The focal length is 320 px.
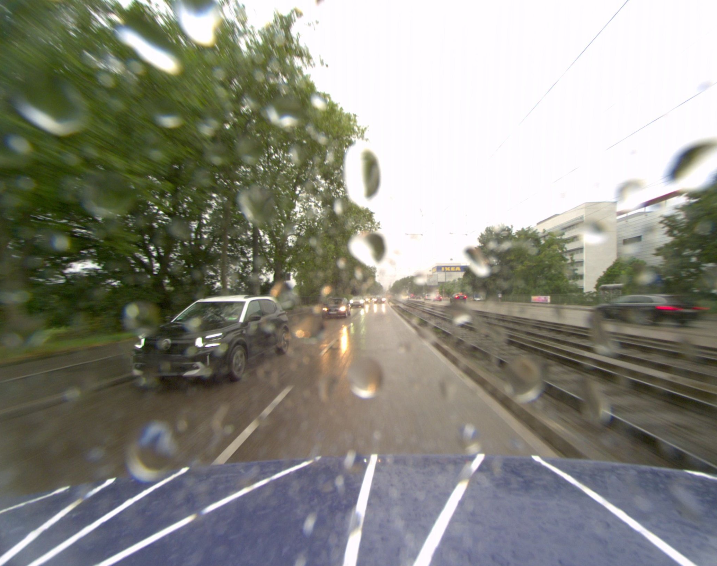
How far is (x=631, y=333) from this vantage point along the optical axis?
12.1 m

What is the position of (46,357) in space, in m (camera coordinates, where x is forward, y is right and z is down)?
(8.00, -7.54, 1.82)

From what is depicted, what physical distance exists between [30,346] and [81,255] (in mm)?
23548

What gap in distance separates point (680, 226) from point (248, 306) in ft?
108

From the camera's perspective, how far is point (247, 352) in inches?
249

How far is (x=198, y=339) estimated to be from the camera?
549cm

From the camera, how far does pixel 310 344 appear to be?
35.6 ft

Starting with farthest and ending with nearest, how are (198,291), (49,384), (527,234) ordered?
(527,234) > (198,291) > (49,384)

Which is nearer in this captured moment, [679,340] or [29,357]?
[29,357]

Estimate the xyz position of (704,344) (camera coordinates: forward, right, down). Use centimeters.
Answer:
(952, 1122, 199)

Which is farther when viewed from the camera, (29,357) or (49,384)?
(29,357)

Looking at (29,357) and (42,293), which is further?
(42,293)

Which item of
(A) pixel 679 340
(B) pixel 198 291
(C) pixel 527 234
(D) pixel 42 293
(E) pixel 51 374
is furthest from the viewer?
(C) pixel 527 234

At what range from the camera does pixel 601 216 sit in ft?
250

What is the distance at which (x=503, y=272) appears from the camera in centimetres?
6116

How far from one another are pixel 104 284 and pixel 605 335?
25.6 metres

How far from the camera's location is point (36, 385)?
19.8 ft

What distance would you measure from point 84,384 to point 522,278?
198 feet

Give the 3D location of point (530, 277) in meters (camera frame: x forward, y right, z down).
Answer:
(53.70, 30.32, -0.93)

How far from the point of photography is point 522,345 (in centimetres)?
995

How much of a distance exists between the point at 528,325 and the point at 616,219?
273ft

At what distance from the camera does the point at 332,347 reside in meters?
10.2

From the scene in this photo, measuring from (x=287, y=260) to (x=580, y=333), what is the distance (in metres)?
25.6
